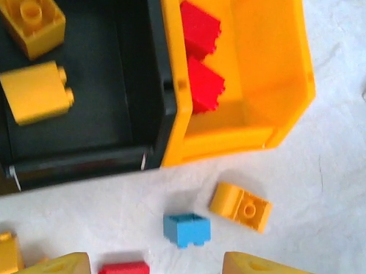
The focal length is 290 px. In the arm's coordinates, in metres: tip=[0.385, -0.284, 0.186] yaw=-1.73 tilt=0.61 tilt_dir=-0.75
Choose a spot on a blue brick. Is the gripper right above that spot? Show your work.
Blue brick: at (186, 230)
Spot straight below the gripper: (84, 208)
Gap right in the image ≈ 0.080 m
Gap up in the image ≈ -0.019 m
Image right, in the arm's axes = (cos(yaw), sin(yaw)) = (cos(-1.73), sin(-1.73)) = (-0.159, -0.987)
Image up, in the arm's axes = (-sin(yaw), cos(yaw)) = (0.987, -0.159)
Move = gap right * image right + gap up * image up = 0.080 * (-0.159, -0.987) + (-0.019) * (0.987, -0.159) = (-0.031, -0.076) m
New position = tip + move = (0.385, -0.284) + (-0.031, -0.076) = (0.354, -0.360) m
Length of the move = sqrt((-0.031)^2 + (-0.076)^2) = 0.082 m
Lined up (within 0.02 m)? 0.082 >= 0.02, so no
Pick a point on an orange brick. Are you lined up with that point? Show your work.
Orange brick: at (240, 206)
Spot straight below the gripper: (84, 208)
Gap right in the image ≈ 0.144 m
Gap up in the image ≈ -0.002 m
Image right, in the arm's axes = (cos(yaw), sin(yaw)) = (cos(-1.73), sin(-1.73)) = (-0.159, -0.987)
Image up, in the arm's axes = (-sin(yaw), cos(yaw)) = (0.987, -0.159)
Move = gap right * image right + gap up * image up = 0.144 * (-0.159, -0.987) + (-0.002) * (0.987, -0.159) = (-0.025, -0.142) m
New position = tip + move = (0.385, -0.284) + (-0.025, -0.142) = (0.360, -0.426) m
Length of the move = sqrt((-0.025)^2 + (-0.142)^2) = 0.144 m
Lined up (within 0.02 m)? 0.144 >= 0.02, so no
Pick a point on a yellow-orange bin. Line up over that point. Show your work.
Yellow-orange bin: at (268, 63)
Spot straight below the gripper: (84, 208)
Gap right in the image ≈ 0.158 m
Gap up in the image ≈ 0.129 m
Image right, in the arm's axes = (cos(yaw), sin(yaw)) = (cos(-1.73), sin(-1.73)) = (-0.159, -0.987)
Image up, in the arm's axes = (-sin(yaw), cos(yaw)) = (0.987, -0.159)
Move = gap right * image right + gap up * image up = 0.158 * (-0.159, -0.987) + 0.129 * (0.987, -0.159) = (0.102, -0.176) m
New position = tip + move = (0.385, -0.284) + (0.102, -0.176) = (0.487, -0.460) m
Length of the move = sqrt(0.102^2 + (-0.176)^2) = 0.203 m
Lined up already (within 0.02 m)? 0.203 >= 0.02, so no
